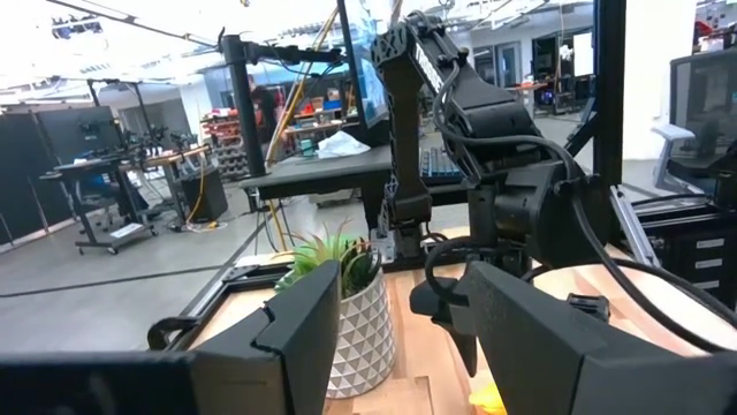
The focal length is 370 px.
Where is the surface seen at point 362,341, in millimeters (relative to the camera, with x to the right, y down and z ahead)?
(-11, 144, 411)

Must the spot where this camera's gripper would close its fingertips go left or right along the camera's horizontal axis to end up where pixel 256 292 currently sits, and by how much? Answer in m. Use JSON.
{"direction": "left", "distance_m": 0.232}

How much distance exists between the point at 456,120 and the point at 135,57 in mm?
5281

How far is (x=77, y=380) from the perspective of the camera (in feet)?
0.115

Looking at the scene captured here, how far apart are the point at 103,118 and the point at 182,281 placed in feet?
7.472

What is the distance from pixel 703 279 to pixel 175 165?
445.7cm

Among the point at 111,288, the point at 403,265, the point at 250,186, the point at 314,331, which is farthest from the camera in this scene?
the point at 111,288

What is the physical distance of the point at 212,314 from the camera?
65.1cm

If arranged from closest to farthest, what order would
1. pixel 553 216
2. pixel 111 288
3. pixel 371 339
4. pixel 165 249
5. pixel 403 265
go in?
pixel 553 216 < pixel 371 339 < pixel 403 265 < pixel 111 288 < pixel 165 249

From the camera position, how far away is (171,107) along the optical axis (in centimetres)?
461.9

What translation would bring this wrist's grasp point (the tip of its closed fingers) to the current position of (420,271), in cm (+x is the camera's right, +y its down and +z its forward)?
(8.0, 9.1, 57.7)

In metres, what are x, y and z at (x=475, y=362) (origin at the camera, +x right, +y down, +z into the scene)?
(0.108, 0.158, 0.388)

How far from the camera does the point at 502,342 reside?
0.084 metres

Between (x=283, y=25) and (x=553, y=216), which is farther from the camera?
(x=283, y=25)

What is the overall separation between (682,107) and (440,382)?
2.344 metres

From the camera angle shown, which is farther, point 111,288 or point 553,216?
point 111,288

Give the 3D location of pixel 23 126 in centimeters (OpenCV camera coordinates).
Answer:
(-352.5, -86.1, 373.5)

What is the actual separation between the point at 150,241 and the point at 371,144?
3.729 m

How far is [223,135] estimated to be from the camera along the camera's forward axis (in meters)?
4.517

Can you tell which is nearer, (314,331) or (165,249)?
(314,331)

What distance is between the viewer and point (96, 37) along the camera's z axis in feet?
13.874

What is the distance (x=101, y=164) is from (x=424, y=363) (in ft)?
14.461

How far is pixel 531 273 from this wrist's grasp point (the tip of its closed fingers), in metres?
0.250

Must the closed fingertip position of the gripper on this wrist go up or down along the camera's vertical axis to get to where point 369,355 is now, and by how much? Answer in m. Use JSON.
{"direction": "down", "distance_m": 0.143}

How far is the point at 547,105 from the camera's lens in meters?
4.777

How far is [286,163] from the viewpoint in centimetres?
117.4

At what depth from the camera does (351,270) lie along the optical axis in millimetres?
422
